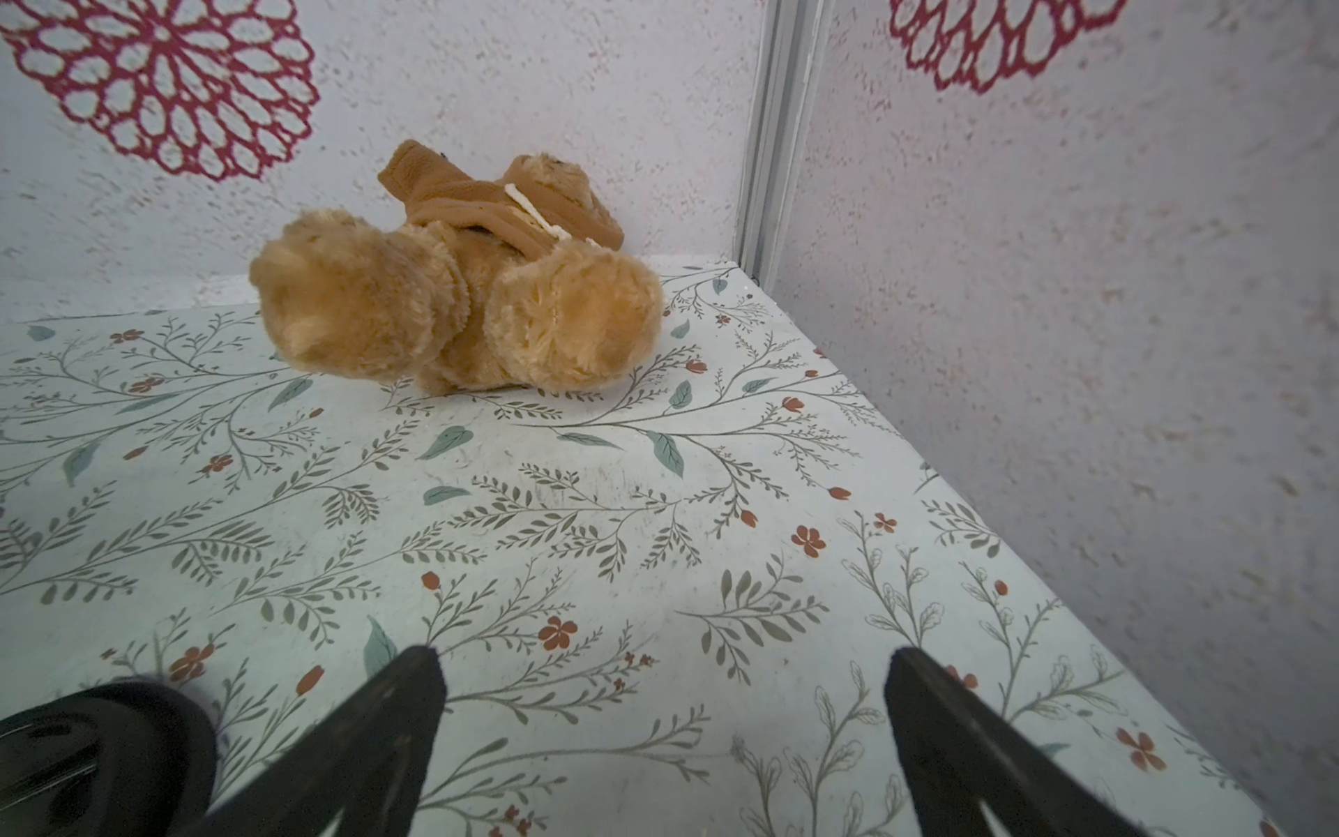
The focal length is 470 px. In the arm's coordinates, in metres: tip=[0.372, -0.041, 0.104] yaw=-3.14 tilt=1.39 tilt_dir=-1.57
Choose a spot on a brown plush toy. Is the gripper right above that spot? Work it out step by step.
Brown plush toy: at (499, 294)
Going straight down, the gripper lands at: (658, 831)
Gap right in the picture ~ -0.084 m
Gap up in the picture ~ 0.167 m
Picture right, in the arm's axes = (cos(yaw), sin(yaw)) = (cos(-3.14), sin(-3.14)) = (-1.000, -0.002)
Picture up, in the arm's axes = (-sin(yaw), cos(yaw)) = (0.002, -1.000)
Move = gap right * picture right + gap up * picture up = -0.084 * (-1.000, -0.002) + 0.167 * (0.002, -1.000) = (0.084, -0.167) m
Goal = tip + move = (0.372, -0.041) + (0.084, -0.167) = (0.456, -0.208) m
Distance to move = sqrt(0.084**2 + (-0.167)**2) = 0.187 m
Lined up (within 0.02 m)? 0.187 >= 0.02, so no
